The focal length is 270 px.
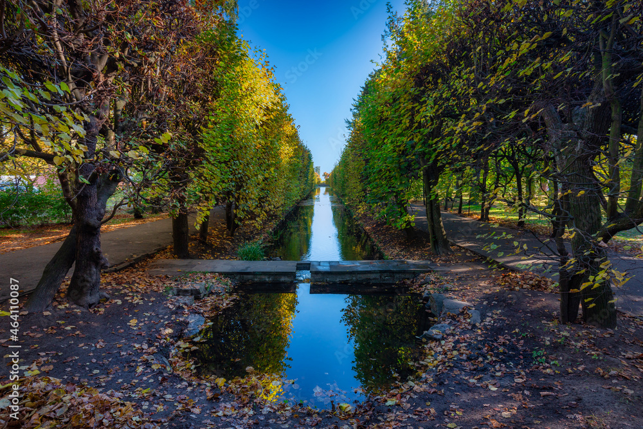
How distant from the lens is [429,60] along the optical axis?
9461 mm

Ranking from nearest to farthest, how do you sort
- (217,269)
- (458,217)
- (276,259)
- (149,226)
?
(217,269)
(276,259)
(149,226)
(458,217)

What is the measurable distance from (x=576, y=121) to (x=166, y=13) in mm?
9257

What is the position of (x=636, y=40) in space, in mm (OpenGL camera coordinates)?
(4838, 2678, -4215)

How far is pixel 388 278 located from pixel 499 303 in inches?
150

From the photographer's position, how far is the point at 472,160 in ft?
26.4

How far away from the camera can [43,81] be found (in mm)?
5809

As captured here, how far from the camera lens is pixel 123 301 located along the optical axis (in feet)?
21.9

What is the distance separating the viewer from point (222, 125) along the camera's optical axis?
369 inches

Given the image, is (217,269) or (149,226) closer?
(217,269)

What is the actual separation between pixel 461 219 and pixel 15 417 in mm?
23141

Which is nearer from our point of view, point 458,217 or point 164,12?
point 164,12

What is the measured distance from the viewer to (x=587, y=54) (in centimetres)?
459

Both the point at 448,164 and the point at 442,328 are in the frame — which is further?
the point at 448,164

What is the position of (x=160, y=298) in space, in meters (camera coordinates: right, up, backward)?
(-4.26, -2.21, -7.25)

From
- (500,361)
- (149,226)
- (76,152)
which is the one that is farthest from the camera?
(149,226)

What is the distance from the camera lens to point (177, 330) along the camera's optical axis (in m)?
6.29

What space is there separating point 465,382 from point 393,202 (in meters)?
10.7

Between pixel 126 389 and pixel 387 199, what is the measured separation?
11742mm

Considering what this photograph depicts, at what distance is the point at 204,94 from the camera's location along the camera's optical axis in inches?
375

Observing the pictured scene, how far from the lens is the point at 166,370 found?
4.83 metres

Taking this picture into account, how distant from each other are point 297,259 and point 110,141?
29.9ft

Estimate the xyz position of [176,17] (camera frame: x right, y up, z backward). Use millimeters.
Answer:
(-3621, 4929, -6848)
